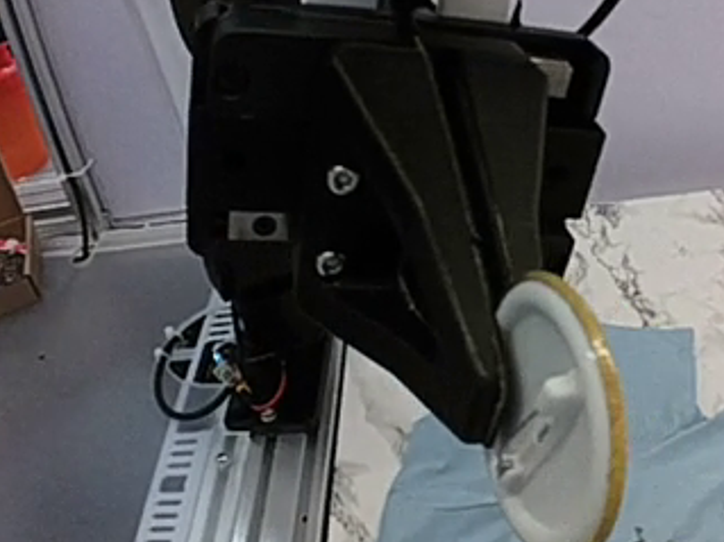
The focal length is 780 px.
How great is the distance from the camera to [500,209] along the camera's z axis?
136mm

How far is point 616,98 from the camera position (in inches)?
27.74

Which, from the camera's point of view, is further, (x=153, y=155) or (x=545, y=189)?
(x=153, y=155)

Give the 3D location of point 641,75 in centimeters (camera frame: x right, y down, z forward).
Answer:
(26.2, -18.4, 68.9)

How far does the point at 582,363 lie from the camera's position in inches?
3.88

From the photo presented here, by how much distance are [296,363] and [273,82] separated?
17.15 inches

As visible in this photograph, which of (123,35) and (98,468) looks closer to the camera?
(98,468)

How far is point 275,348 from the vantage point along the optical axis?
579 millimetres

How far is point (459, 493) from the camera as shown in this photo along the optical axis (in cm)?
46.6

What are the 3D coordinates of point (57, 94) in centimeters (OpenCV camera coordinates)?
(-31.1, -17.3, 73.9)

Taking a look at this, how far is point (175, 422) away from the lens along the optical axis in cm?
57.0

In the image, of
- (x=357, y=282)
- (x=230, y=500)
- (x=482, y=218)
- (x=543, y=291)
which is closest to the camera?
(x=543, y=291)

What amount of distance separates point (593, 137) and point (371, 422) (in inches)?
14.84

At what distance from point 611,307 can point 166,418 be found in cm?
35.0

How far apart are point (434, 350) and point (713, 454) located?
38.4 centimetres

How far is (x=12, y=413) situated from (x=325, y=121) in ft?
1.81

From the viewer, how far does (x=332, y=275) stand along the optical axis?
0.565 ft

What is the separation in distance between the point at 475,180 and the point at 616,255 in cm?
52.5

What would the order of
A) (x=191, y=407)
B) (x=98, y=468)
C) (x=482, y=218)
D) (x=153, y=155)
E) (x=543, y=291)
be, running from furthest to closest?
(x=153, y=155) > (x=191, y=407) > (x=98, y=468) > (x=482, y=218) > (x=543, y=291)

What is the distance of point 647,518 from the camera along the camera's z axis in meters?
0.42

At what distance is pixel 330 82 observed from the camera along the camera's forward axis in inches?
6.08

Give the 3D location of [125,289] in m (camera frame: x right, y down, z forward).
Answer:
(-0.224, 0.019, 0.723)
